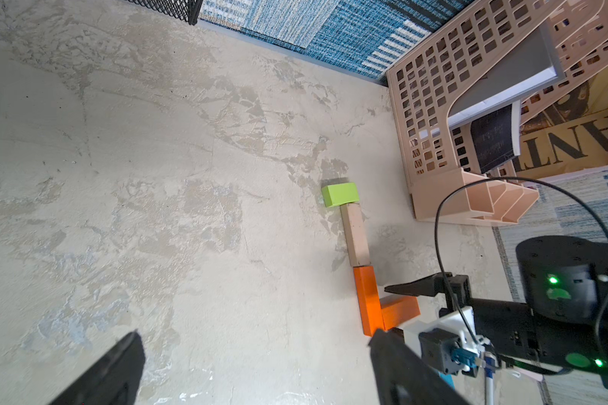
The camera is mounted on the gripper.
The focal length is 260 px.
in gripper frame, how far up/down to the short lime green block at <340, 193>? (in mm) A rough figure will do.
down 77 mm
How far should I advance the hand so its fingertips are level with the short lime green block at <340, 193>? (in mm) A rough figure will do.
approx. 288 mm
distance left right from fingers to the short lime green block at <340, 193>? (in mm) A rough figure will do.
right 110 mm
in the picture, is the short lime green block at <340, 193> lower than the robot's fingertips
no
